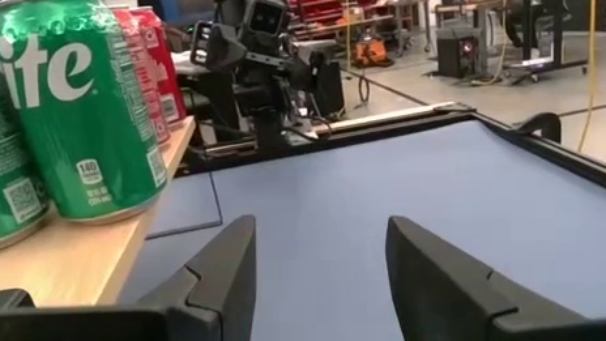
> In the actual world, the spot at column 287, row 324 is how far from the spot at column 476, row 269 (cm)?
Approx. 34.0 centimetres.
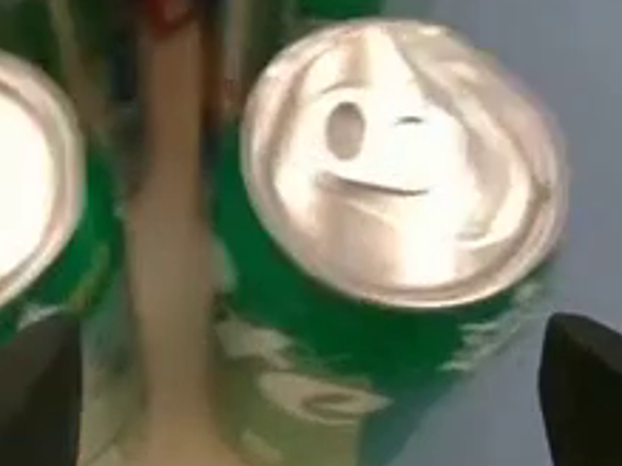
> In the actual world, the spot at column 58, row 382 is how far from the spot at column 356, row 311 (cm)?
Approx. 6.2 centimetres.
